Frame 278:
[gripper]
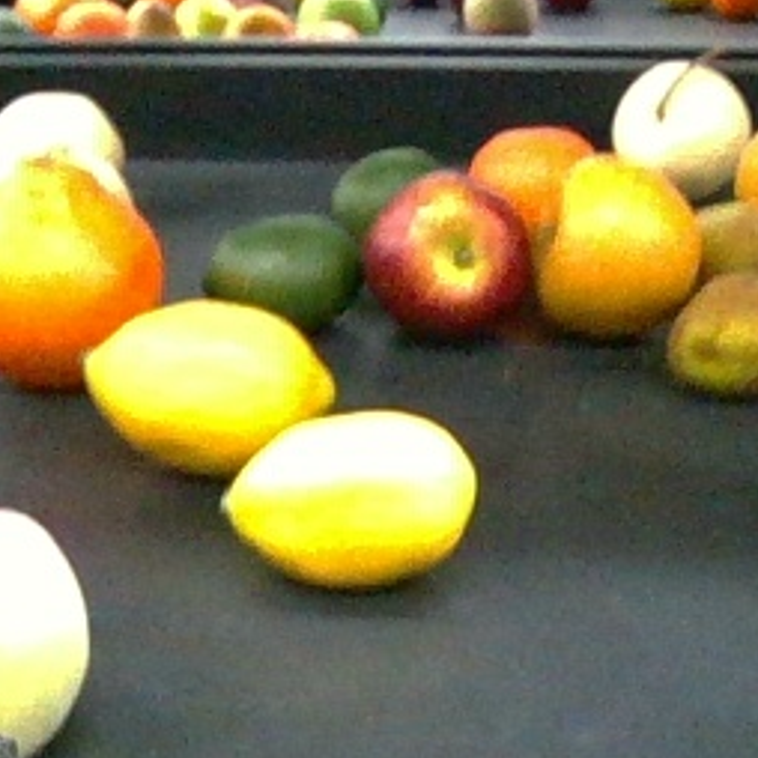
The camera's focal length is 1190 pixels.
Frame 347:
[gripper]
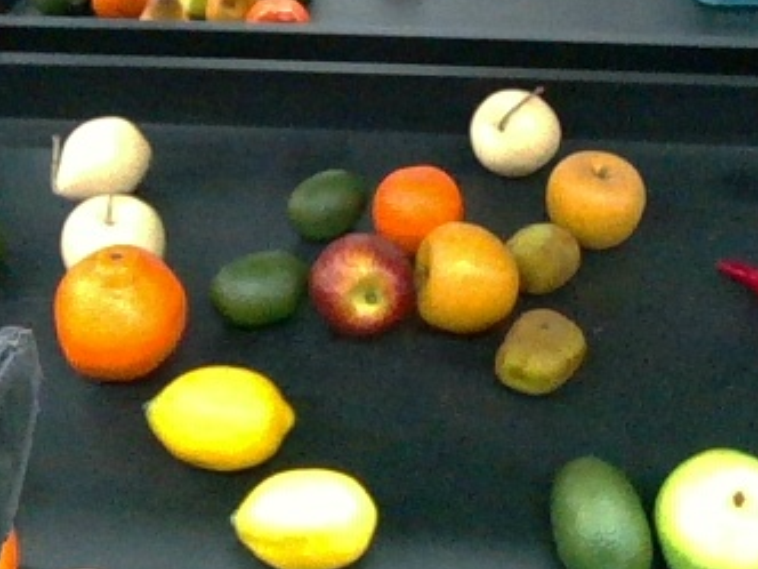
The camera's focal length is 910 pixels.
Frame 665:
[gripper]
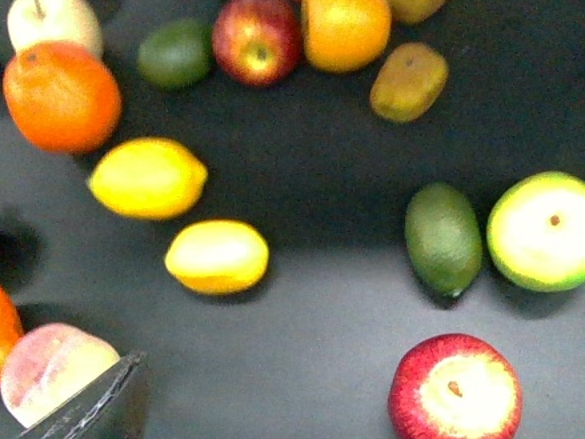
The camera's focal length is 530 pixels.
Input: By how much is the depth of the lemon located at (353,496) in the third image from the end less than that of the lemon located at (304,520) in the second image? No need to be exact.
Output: 15 centimeters
